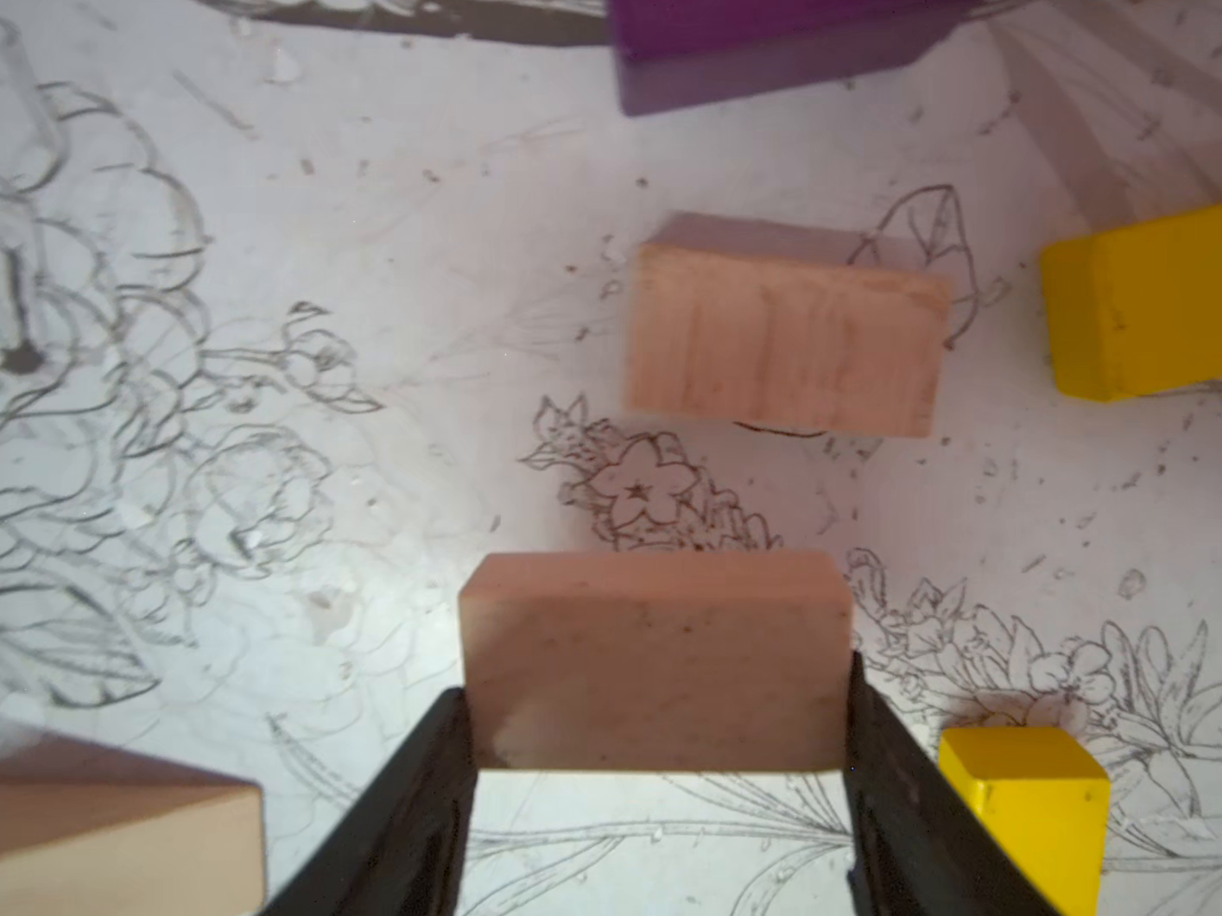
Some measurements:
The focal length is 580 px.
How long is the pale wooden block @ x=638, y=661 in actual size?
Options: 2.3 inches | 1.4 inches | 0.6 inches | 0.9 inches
2.3 inches
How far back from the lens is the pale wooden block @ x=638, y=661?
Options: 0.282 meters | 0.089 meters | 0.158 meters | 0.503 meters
0.089 meters
